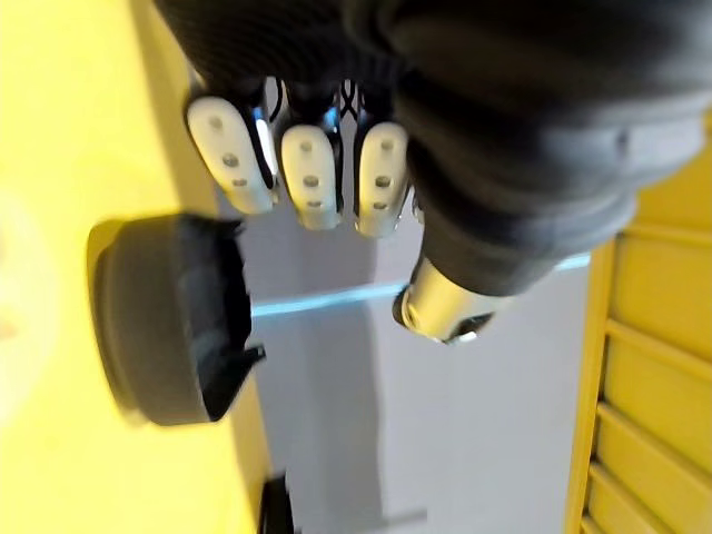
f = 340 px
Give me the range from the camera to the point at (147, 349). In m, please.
0.171 m
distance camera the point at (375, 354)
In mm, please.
868 mm
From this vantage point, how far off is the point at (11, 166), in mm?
135 mm
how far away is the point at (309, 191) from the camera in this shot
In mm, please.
128 mm
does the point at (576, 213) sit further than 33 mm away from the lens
yes
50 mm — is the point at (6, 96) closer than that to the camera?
no
